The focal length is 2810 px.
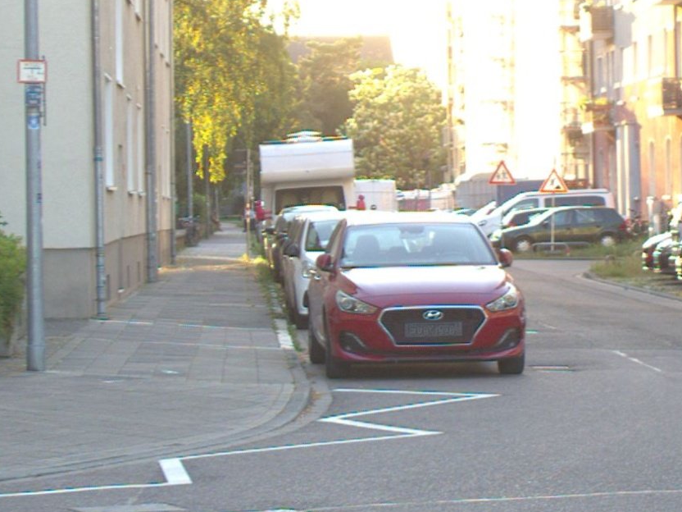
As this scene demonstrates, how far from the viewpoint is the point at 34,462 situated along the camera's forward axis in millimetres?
18677

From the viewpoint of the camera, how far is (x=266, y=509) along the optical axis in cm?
1535

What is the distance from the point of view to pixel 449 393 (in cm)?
2507

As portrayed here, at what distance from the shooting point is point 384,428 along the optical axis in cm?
2111

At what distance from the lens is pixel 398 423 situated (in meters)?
21.7

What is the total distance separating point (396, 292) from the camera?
2504 centimetres

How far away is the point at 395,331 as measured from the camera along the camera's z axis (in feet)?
80.6

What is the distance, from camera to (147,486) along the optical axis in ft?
56.7
